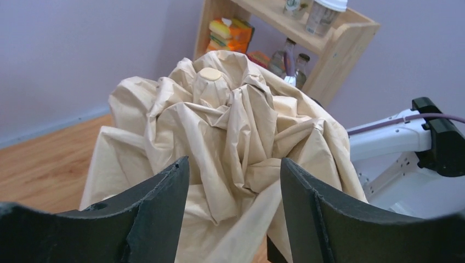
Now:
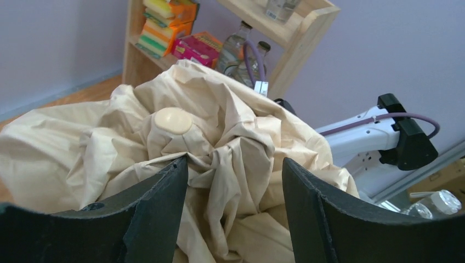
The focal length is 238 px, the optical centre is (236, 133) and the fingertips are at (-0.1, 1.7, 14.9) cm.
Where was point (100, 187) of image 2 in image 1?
[160, 108]
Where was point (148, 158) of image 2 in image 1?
[192, 103]
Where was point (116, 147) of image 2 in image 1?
[174, 89]
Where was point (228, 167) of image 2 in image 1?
[239, 101]
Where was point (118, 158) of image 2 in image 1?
[174, 95]
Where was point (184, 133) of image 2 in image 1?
[215, 80]
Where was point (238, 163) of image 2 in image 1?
[246, 101]
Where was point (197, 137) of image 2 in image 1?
[223, 85]
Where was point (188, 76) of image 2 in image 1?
[226, 54]
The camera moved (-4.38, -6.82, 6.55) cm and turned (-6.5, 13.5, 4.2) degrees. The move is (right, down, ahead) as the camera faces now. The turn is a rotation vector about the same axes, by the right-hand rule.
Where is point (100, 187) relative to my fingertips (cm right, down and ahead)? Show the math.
Same point in image 1: (160, 108)
Lens distortion: small
Corrected for the turn = (160, 108) rotated by (6.5, -13.5, -4.2) degrees = (87, 84)
Parallax in y = 84 - 187 = -103 px
Pixels from centre = 84 - 133 = -49 px
Depth = (focal length * move down - pixels from centre * move ahead) / parallax = (238 * (-6.82) - (-49) * 6.55) / (-103) = (-1623.16 - (-320.95)) / (-103) = -1302.21 / (-103) = 12.6 cm
Right of the camera = (x - centre x) * depth / focal length = (100 - 236) * 12.6 / 238 = -7.2 cm
Down from the camera = (y - centre y) * depth / focal length = (187 - 133) * 12.6 / 238 = 2.9 cm
From the fingertips = (right, down, depth) - fingertips = (-7.2, 2.9, 12.6) - (-0.1, 1.7, 14.9) = (-7.1, 1.2, -2.3) cm
Would closing now pinch that exact spot? no
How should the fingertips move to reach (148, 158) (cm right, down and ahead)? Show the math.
Same point in image 1: (192, 103)
Lens distortion: small
Corrected for the turn = (192, 103) rotated by (6.5, -13.5, -4.2) degrees = (125, 77)
Parallax in y = 77 - 158 = -81 px
Pixels from centre = 77 - 133 = -56 px
Depth = (focal length * move down - pixels from centre * move ahead) / parallax = (238 * (-6.82) - (-56) * 6.55) / (-81) = (-1623.16 - (-366.8)) / (-81) = -1256.36 / (-81) = 15.5 cm
Right of the camera = (x - centre x) * depth / focal length = (148 - 236) * 15.5 / 238 = -5.7 cm
Down from the camera = (y - centre y) * depth / focal length = (158 - 133) * 15.5 / 238 = 1.6 cm
From the fingertips = (right, down, depth) - fingertips = (-5.7, 1.6, 15.5) - (-0.1, 1.7, 14.9) = (-5.6, -0.1, 0.6) cm
Would closing now pinch that exact spot? no
